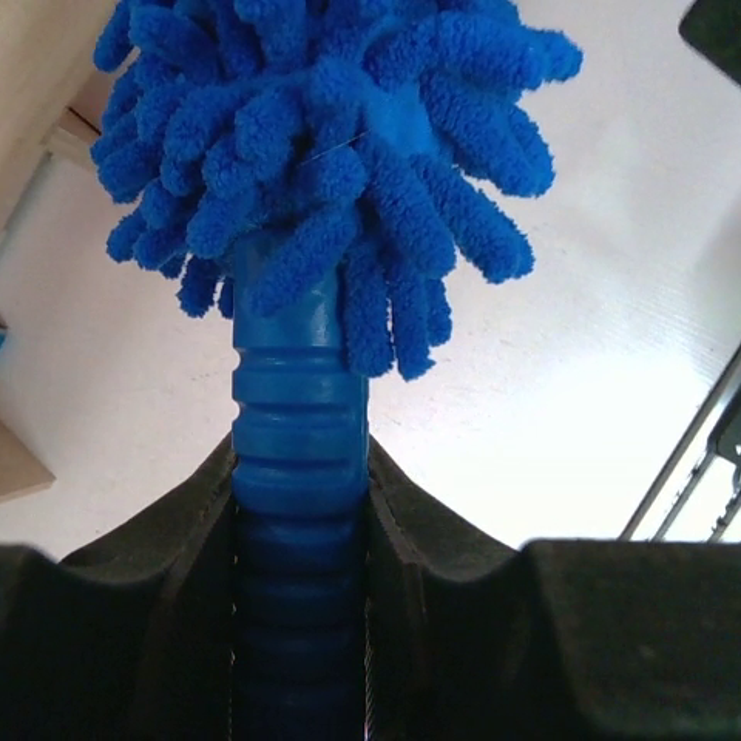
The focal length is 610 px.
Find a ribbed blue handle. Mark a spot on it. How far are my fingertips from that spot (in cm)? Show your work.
Where the fingertips would meet: at (298, 442), depth ≈ 14.9 cm
Ribbed blue handle: at (300, 428), depth ≈ 10.7 cm
Ahead = object depth - fingertip depth = 10.7 - 14.9 = -4.2 cm
Right of the fingertips ≈ 0.1 cm
Down from the fingertips ≈ -0.8 cm
Total distance = √(ahead² + right² + down²) = √((-4.2)² + 0.1² + (-0.8)²) = 4.3 cm
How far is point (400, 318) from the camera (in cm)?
10.7
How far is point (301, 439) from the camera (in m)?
0.106
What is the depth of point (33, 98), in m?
0.229
